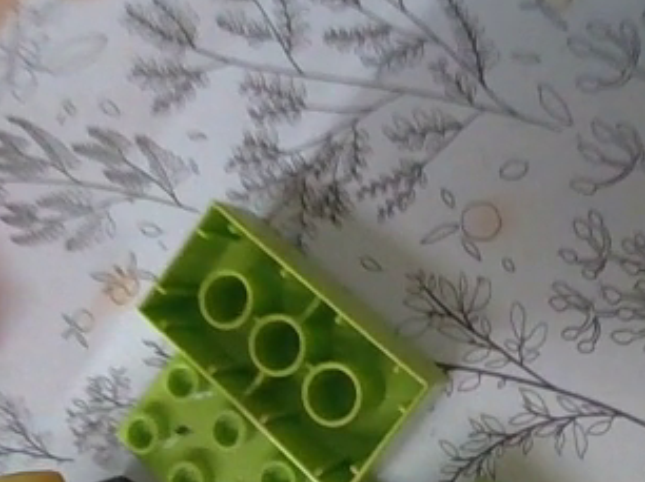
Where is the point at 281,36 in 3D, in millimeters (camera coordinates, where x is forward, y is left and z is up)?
(209, 10, 52)

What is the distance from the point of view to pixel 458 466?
18.3 cm

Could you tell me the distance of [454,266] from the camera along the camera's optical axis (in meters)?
0.188

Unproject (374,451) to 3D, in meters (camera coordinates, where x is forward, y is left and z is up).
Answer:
(0.180, -0.011, -0.045)

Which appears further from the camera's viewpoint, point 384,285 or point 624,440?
point 384,285

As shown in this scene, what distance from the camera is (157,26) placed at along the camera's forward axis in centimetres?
22.3

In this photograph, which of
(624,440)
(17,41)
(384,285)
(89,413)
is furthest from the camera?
(17,41)

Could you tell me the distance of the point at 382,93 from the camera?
0.198 m

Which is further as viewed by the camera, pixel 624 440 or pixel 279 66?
pixel 279 66

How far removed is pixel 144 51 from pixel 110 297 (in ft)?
0.220

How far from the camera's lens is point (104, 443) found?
0.216 metres

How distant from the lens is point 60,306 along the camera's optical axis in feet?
0.740

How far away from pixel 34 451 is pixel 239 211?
0.298 feet

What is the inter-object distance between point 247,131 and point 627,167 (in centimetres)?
9.3

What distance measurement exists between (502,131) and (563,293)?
0.039m

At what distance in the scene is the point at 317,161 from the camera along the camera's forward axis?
0.665 feet

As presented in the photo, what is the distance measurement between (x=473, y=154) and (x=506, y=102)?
14mm

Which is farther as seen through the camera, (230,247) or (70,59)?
(70,59)

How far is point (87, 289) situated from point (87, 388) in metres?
0.026

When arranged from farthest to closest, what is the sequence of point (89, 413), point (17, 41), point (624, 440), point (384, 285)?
point (17, 41)
point (89, 413)
point (384, 285)
point (624, 440)

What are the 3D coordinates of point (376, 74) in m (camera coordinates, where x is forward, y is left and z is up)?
(0.199, -0.013, 0.041)

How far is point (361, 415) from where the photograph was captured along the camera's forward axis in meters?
0.176

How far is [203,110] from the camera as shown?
0.215 metres
